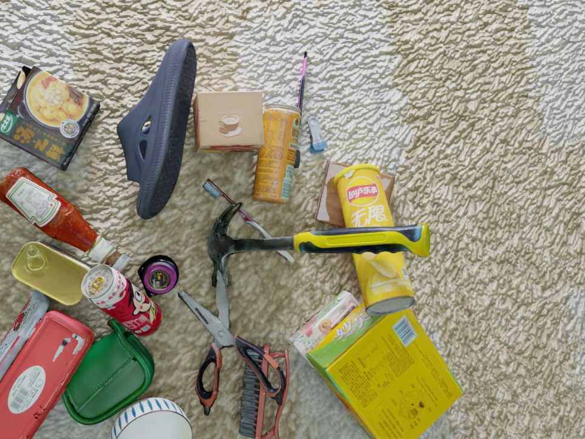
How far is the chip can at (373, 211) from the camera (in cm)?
80.7
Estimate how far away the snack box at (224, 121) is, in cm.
82.1
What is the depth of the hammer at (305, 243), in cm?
78.4
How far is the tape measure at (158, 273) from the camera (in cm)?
83.3
